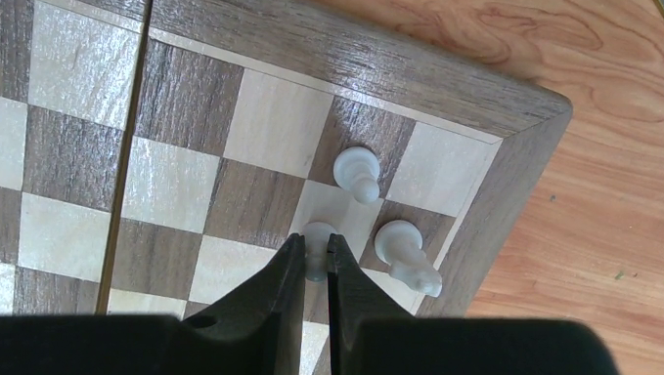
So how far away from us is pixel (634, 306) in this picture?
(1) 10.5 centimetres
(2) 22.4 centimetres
(2)
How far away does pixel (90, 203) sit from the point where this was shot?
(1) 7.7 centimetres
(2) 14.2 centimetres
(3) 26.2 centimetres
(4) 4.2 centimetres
(2)
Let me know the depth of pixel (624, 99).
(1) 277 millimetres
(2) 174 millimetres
(2)
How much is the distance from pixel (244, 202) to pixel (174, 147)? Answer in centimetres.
3.0 centimetres
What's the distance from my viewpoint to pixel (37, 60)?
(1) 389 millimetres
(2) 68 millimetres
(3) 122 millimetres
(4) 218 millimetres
(3)
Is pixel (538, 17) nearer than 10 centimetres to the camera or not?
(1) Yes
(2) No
(2)
